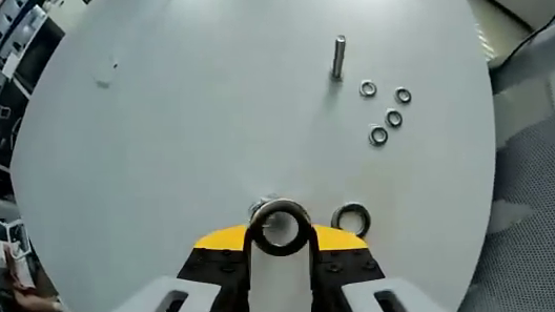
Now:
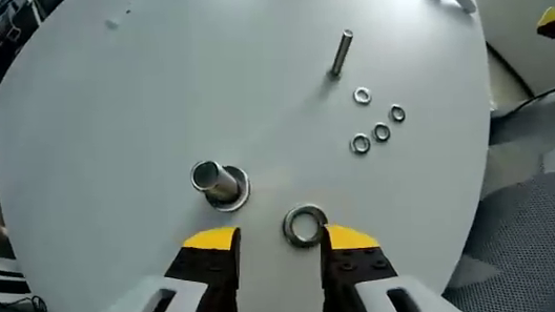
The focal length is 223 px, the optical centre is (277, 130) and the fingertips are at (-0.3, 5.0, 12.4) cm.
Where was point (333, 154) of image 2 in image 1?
[356, 153]
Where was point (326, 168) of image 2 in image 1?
[353, 167]
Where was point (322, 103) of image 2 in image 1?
[332, 107]
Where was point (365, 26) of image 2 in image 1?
[346, 11]
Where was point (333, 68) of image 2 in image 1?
[334, 71]
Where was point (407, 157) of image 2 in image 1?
[422, 136]
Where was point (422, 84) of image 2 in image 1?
[417, 58]
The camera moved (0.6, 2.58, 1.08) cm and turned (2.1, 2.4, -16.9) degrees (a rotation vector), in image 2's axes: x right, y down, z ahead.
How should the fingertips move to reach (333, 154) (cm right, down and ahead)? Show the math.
Same point in image 1: (356, 153)
Lens distortion: small
Without the rotation = (356, 153) rotated by (-2.1, -2.4, 16.9) degrees = (335, 181)
Parallax in y = 181 − 154 = 27 px
Pixels from centre = 181 − 130 = 51 px
Depth = (focal length × move down − pixels from centre × move ahead) / parallax = (223 × 2.58 − 51 × 1.08) / 27 = (575.34 − 55.08) / 27 = 520.26 / 27 = 19.3 cm
Right of the camera ≈ 5.0 cm
Down from the camera ≈ 2.2 cm
Offset = (right, down, depth) − fingertips = (5.0, 2.2, 19.3) − (-0.3, 5.0, 12.4) = (5.3, -2.8, 6.9) cm
Between the fingers? no
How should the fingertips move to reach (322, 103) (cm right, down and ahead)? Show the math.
Same point in image 1: (332, 107)
Lens distortion: small
Without the rotation = (332, 107) rotated by (-2.1, -2.4, 16.9) degrees = (325, 131)
Parallax in y = 131 − 103 = 28 px
Pixels from centre = 131 − 130 = 1 px
Depth = (focal length × move down − pixels from centre × move ahead) / parallax = (223 × 2.58 − 1 × 1.08) / 28 = (575.34 − 1.08) / 28 = 574.26 / 28 = 20.5 cm
Right of the camera = (x − centre x) × depth / focal length = (322 − 277) × 20.5 / 223 = 4.1 cm
Down from the camera = (y − centre y) × depth / focal length = (103 − 130) × 20.5 / 223 = -2.5 cm
Offset = (right, down, depth) − fingertips = (4.1, -2.5, 20.5) − (-0.3, 5.0, 12.4) = (4.4, -7.5, 8.1) cm
Between the fingers? no
